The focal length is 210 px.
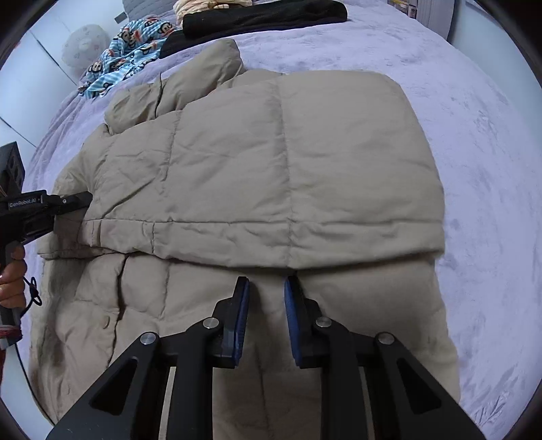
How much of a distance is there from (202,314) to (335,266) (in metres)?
0.085

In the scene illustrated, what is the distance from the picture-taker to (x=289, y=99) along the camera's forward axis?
14.0cm

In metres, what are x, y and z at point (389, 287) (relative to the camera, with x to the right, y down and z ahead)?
(0.066, 0.030, 0.094)

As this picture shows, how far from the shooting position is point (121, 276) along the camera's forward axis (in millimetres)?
152

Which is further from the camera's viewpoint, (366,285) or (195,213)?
(195,213)

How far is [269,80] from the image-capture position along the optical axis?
0.523 ft

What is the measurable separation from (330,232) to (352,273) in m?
0.025

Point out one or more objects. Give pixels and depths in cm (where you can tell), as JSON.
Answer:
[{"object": "lavender bed", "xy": [474, 135]}, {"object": "beige quilted puffer jacket", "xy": [264, 176], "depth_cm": 12.0}]

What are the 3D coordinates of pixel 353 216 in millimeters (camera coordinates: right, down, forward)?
(46, -7, 100)

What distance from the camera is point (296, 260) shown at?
0.105 metres

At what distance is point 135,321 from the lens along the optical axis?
0.131m

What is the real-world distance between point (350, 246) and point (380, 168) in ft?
0.164

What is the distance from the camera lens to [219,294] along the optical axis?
12.2 centimetres

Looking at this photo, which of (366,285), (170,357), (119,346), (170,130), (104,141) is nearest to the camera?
(170,357)

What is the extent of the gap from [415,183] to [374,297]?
0.069 m

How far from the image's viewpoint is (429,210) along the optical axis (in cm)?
9.1

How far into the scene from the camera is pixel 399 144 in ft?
0.337

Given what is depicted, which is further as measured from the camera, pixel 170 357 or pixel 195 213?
pixel 195 213
